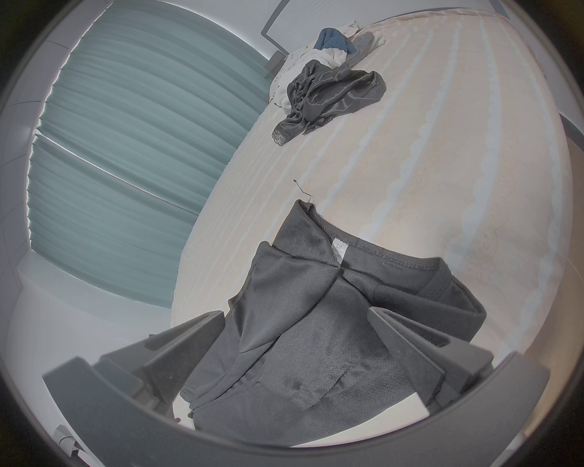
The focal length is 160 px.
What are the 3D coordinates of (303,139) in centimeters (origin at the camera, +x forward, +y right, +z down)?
(32.6, 2.7, -21.4)

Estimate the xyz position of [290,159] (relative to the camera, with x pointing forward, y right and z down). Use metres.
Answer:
(0.335, -0.004, -0.167)

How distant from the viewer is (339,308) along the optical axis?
131 mm

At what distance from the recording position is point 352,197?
0.583ft

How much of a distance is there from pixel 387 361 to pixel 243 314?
0.213m

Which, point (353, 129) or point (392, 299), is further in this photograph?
point (353, 129)

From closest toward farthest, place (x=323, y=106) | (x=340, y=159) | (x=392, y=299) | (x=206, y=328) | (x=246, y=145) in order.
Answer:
1. (x=206, y=328)
2. (x=392, y=299)
3. (x=340, y=159)
4. (x=323, y=106)
5. (x=246, y=145)

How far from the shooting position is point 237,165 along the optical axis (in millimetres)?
762

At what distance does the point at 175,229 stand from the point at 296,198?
1.785 m

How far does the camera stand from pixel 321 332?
0.131m

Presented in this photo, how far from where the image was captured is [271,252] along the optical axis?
0.769 ft

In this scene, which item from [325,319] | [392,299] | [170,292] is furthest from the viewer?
[170,292]

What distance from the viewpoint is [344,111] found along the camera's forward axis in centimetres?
23.8

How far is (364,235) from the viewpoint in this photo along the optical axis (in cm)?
15.1

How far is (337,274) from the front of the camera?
0.147 metres

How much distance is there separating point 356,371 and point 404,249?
0.107 m

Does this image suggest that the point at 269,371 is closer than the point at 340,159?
Yes

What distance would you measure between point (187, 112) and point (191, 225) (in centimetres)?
114.0

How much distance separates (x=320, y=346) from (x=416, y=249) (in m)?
0.119

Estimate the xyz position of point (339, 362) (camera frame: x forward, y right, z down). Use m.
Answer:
(0.104, 0.039, 0.105)

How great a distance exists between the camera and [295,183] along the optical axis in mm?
280

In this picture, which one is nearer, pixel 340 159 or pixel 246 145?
pixel 340 159

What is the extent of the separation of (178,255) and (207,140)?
4.415 feet
